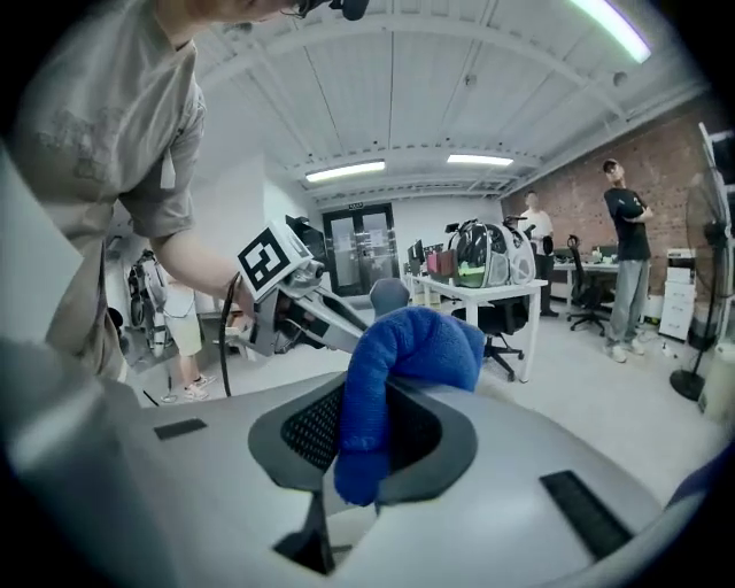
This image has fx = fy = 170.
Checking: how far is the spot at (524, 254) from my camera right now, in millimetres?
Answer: Close to 840 mm.
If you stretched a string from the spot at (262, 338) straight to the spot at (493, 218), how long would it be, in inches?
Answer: It comes to 218.7 in.
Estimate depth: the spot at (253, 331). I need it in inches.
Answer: Close to 8.0 in.
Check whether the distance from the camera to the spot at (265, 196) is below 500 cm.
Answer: Yep
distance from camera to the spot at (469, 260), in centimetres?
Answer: About 95.6 cm.
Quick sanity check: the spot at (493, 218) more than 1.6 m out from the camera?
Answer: Yep
